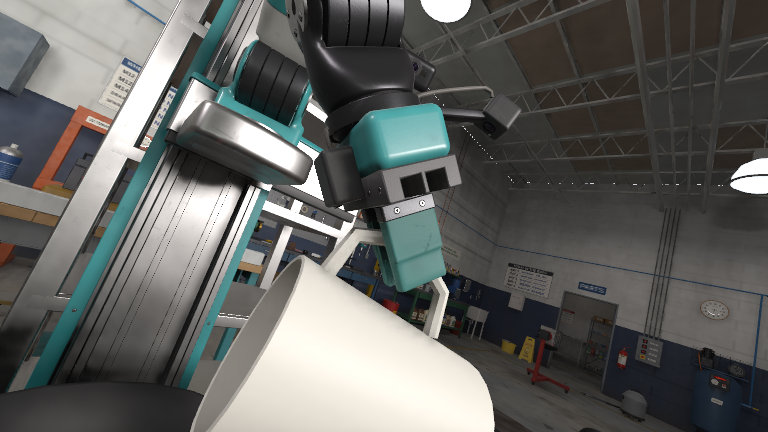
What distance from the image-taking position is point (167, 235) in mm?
524

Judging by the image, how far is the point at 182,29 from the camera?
0.517 metres

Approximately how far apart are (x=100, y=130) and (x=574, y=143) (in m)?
8.448

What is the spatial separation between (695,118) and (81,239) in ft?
25.482

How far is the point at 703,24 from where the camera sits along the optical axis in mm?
3661

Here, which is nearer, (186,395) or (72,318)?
(186,395)

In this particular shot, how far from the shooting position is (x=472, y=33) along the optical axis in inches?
193.59

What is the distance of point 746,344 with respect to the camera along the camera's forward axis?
5.532m

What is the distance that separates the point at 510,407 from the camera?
3.539 m

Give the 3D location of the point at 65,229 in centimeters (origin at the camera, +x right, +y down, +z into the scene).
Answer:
(-49.3, 2.1, 44.2)

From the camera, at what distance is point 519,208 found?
9.605 m

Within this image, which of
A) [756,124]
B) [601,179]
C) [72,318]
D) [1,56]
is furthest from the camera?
[601,179]

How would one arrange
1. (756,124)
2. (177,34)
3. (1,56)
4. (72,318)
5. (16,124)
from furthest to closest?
(756,124) > (16,124) > (1,56) > (177,34) > (72,318)

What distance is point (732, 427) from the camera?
495.7 centimetres

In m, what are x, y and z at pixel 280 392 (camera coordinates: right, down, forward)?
(-0.046, 0.079, 0.127)

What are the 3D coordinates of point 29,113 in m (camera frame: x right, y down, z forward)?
(-3.579, -1.035, 2.883)

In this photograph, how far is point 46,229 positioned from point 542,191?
1044.6cm

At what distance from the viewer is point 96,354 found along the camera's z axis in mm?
476

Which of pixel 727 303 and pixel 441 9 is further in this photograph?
pixel 727 303

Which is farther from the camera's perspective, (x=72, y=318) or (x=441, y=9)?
(x=441, y=9)

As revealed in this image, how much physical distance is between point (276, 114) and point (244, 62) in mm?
81

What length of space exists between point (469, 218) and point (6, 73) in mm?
8430

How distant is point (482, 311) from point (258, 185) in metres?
8.761
